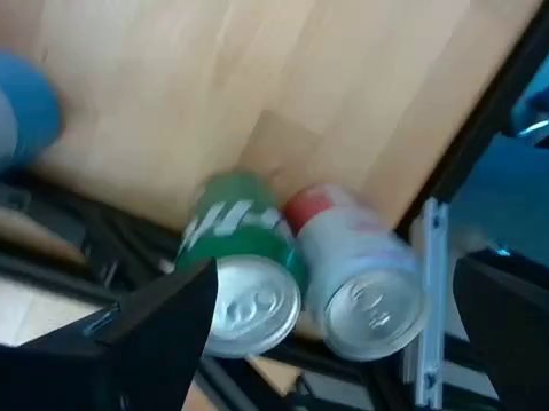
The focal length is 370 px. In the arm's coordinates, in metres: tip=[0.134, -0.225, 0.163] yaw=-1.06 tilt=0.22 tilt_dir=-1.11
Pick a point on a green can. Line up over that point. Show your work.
Green can: at (236, 232)
Where the gripper would land: (253, 155)
Offset right in the image: about -0.020 m
Offset up in the image: about -0.016 m
Image right, in the arm's axes = (cos(yaw), sin(yaw)) = (cos(-1.06), sin(-1.06)) = (0.489, -0.872)
Image up, in the arm's axes = (-sin(yaw), cos(yaw)) = (0.872, 0.489)
Move = offset right * image right + offset up * image up = -0.020 * (0.489, -0.872) + (-0.016) * (0.872, 0.489) = (-0.024, 0.010) m
Goal = tip + move = (0.134, -0.225) + (-0.024, 0.010) = (0.110, -0.215) m
Distance to move = sqrt((-0.024)^2 + 0.010^2) = 0.026 m
Already lined up (within 0.02 m)? 0.026 >= 0.02, so no
